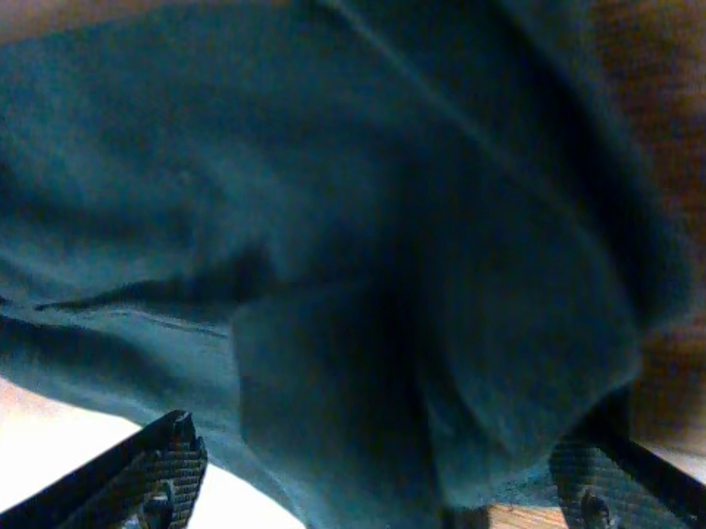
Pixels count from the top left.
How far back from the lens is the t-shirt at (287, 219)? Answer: 101 mm.
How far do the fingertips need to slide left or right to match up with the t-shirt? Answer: Left: 19 mm.
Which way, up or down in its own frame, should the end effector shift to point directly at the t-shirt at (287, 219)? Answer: Up.
